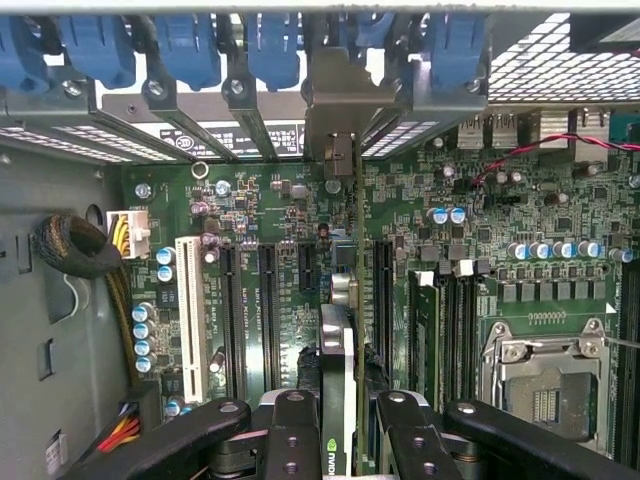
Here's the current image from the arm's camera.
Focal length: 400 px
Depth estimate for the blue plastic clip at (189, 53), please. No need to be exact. Roughly 9 centimeters.
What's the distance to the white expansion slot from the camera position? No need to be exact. Around 20 centimeters.
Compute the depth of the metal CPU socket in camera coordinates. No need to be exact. Close to 22 centimeters.
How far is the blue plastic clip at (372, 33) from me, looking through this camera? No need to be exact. Depth: 9 centimeters.
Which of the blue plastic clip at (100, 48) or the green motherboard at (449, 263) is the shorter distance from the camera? The blue plastic clip is in front.
